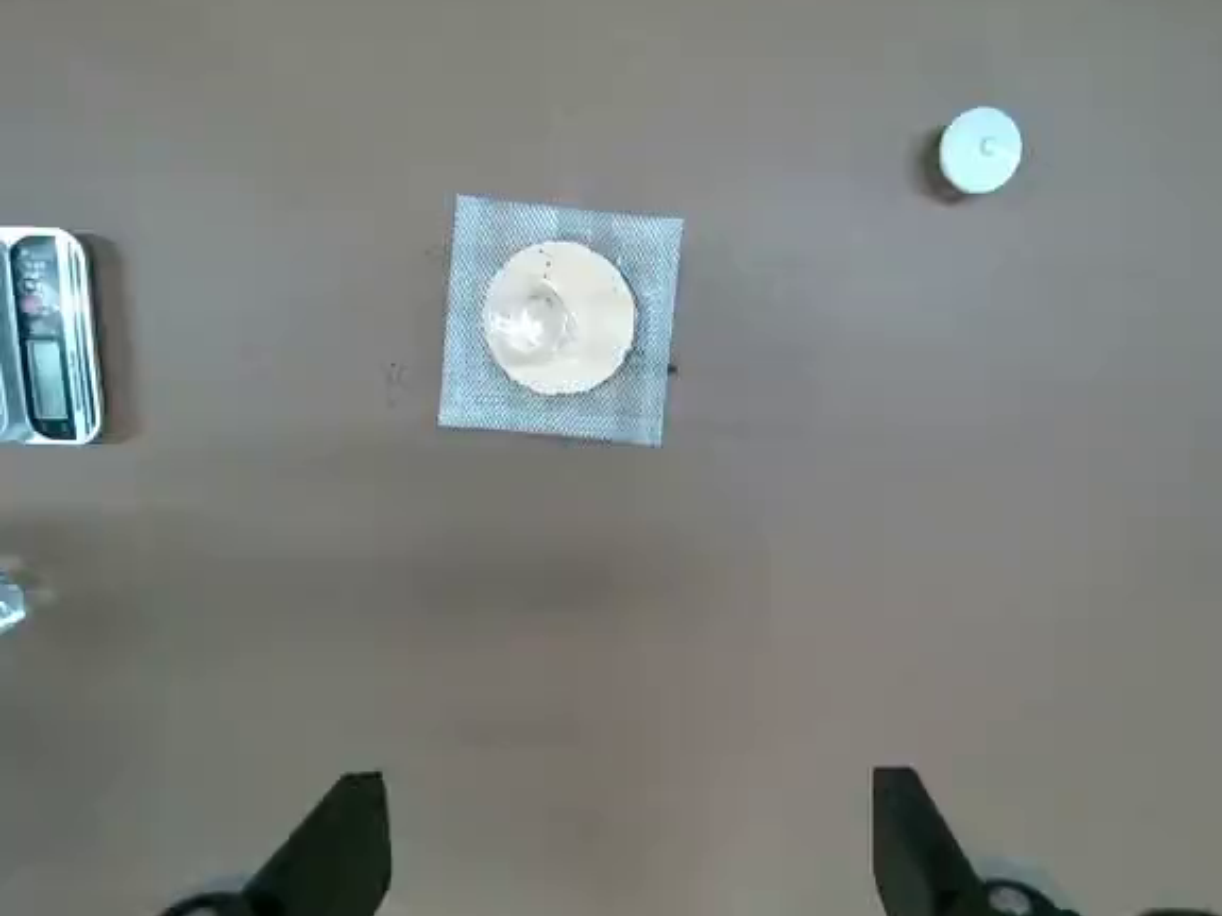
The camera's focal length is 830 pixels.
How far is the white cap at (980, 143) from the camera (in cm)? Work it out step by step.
Actual span ≈ 5.1 cm
Opposite edges: (980, 107), (980, 192)
Apparent span = 192 - 107 = 85 px
Distance from the camera = focal length × actual span / apparent span = 830 × 5.1 / 85 = 49.8 cm
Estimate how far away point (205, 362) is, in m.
0.591
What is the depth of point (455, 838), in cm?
64.9
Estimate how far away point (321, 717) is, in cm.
63.4
